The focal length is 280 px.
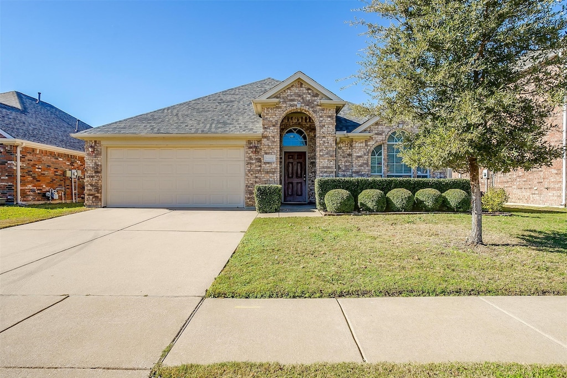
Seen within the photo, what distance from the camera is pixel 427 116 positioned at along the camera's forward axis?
5.31 metres

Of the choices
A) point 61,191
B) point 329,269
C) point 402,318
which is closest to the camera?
point 402,318

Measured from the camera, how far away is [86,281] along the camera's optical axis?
154 inches

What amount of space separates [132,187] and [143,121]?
3114 mm

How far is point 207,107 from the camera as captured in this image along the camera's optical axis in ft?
46.3

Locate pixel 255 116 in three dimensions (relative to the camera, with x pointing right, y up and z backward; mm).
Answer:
(-1331, 3453, -13219)

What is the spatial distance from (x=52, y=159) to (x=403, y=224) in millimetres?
17432

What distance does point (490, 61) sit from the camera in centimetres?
488

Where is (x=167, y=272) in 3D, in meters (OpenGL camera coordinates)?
(-1.79, -1.29, -4.28)

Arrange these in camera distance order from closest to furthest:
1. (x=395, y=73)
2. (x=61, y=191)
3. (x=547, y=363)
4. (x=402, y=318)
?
1. (x=547, y=363)
2. (x=402, y=318)
3. (x=395, y=73)
4. (x=61, y=191)

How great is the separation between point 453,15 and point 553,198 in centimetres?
1106

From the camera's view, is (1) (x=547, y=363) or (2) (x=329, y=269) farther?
(2) (x=329, y=269)

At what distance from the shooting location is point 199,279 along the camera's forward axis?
3992mm

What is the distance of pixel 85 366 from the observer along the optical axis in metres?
2.19

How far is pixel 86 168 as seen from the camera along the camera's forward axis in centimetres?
1210

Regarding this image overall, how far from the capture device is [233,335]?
2.60 meters

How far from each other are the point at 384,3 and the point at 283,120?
318 inches

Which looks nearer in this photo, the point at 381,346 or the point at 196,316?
the point at 381,346

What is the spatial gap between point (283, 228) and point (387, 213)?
447cm

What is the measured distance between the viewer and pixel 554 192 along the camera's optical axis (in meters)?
11.4

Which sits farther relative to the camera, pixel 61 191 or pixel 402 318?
pixel 61 191

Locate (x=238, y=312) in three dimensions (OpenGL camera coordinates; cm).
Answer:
(-49, -135, -302)

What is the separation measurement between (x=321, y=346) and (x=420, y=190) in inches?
368
